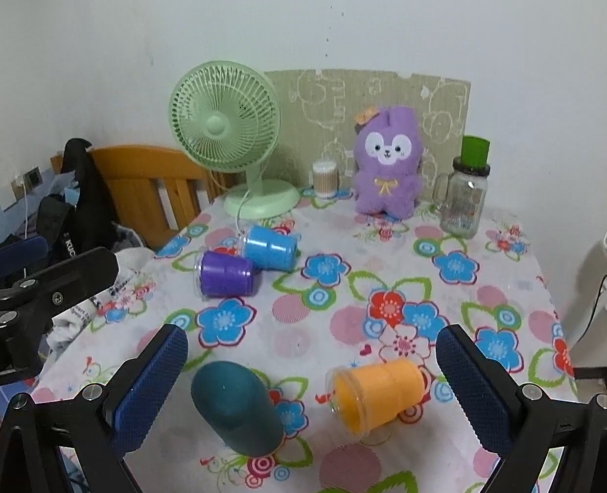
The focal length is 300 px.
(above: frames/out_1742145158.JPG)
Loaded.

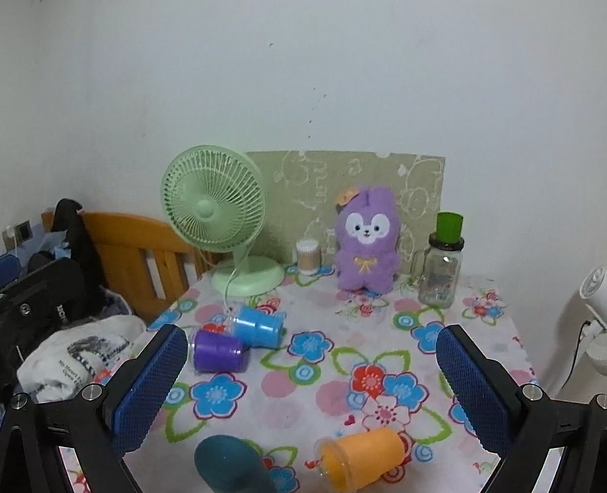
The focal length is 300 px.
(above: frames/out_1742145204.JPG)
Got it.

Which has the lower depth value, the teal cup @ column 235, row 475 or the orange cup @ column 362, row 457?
teal cup

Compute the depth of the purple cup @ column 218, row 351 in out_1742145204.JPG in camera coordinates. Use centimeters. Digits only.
41.5

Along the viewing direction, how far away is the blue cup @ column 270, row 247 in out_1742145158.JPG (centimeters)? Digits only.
44.8

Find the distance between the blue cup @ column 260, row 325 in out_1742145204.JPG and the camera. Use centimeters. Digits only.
46.9

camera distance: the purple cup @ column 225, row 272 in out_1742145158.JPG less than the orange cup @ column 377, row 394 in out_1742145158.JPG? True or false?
False.

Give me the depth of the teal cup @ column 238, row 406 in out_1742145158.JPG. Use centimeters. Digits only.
19.1

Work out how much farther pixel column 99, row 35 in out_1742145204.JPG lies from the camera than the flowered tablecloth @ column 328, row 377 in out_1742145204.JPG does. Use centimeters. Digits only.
21.6

